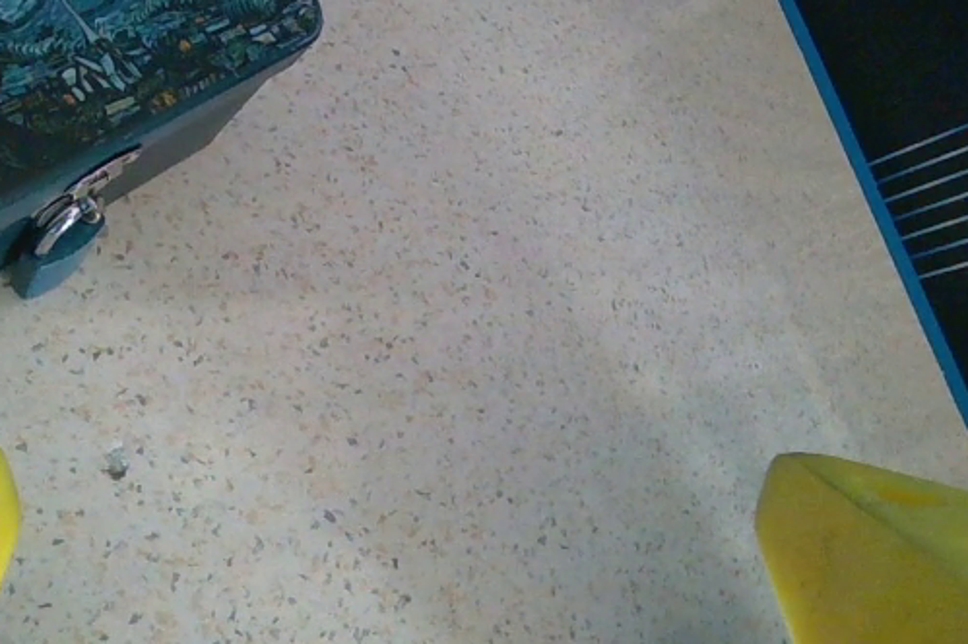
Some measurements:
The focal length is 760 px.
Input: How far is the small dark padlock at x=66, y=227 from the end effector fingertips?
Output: Around 0.135 m.
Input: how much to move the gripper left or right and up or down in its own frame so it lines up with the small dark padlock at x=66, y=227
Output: Left: 0.083 m, then down: 0.020 m.
